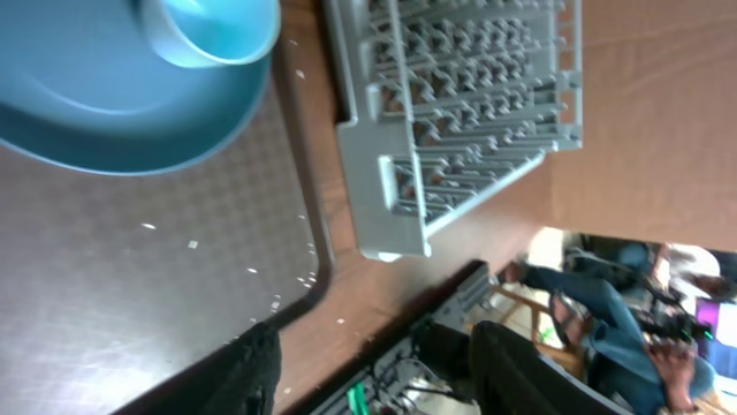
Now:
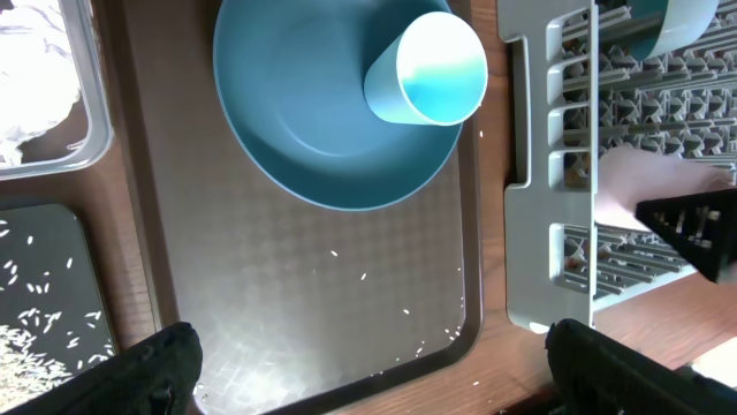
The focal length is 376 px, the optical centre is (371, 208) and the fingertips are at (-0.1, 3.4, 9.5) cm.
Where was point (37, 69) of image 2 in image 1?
out of view
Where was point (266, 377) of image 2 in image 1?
[92, 382]
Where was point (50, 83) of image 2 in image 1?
out of view
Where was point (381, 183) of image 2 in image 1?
[186, 137]
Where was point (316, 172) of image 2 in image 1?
[97, 135]
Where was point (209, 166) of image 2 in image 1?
out of view
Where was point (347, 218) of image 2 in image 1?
[156, 184]
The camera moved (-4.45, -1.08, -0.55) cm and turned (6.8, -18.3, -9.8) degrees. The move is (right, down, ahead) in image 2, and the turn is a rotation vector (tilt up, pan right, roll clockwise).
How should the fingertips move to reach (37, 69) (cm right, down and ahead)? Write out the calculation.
Same point in image 1: out of view, so can't triangulate
Estimated depth: about 21.7 cm
Right of the camera: about -19.6 cm
Down from the camera: about -8.1 cm
From the fingertips = (right, down, depth) - fingertips = (-19.6, -8.1, 21.7) - (-0.1, 3.4, 9.5) = (-19.5, -11.5, 12.2) cm
Between the fingers? no
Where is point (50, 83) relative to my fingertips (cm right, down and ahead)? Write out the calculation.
Same point in image 1: out of view, so can't triangulate
Estimated depth: about 22.2 cm
Right of the camera: about -19.3 cm
Down from the camera: about -7.5 cm
From the fingertips = (right, down, depth) - fingertips = (-19.3, -7.5, 22.2) - (-0.1, 3.4, 9.5) = (-19.2, -10.9, 12.7) cm
Between the fingers? no
